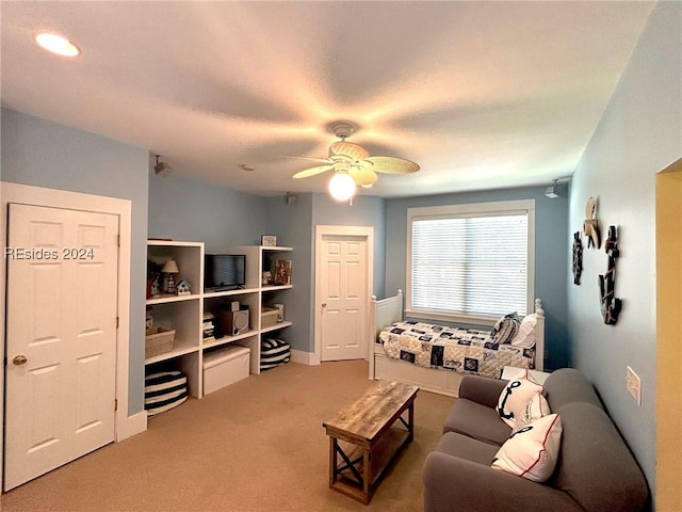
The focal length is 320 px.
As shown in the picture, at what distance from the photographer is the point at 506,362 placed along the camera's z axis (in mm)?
3488

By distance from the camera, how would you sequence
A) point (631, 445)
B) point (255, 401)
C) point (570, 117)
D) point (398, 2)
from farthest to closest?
point (255, 401), point (570, 117), point (631, 445), point (398, 2)

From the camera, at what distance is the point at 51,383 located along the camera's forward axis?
2.32 meters

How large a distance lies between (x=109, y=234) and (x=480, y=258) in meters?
4.34

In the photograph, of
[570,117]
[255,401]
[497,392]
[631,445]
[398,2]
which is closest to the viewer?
[398,2]

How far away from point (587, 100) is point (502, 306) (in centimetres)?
310

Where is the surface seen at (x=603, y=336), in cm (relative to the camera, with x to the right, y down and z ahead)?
(161, 49, 199)

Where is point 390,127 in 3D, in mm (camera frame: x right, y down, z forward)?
(357, -924, 2332)

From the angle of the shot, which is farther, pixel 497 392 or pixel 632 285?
pixel 497 392

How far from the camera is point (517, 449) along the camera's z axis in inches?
61.7

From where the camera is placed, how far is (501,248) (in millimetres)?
4465

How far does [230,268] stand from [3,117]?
240 centimetres

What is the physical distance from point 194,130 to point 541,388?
3.13m

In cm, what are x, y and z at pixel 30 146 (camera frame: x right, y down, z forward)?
(-208, -73, 217)

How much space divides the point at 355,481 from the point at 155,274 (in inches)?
111

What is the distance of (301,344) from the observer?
484 cm

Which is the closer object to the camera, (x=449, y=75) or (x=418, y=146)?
(x=449, y=75)

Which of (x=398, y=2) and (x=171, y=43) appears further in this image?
(x=171, y=43)

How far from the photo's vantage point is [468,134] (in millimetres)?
2465

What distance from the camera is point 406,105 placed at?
1993 mm

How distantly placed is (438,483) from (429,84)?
204cm

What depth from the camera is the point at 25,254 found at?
7.09 feet

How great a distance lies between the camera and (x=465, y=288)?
471 centimetres
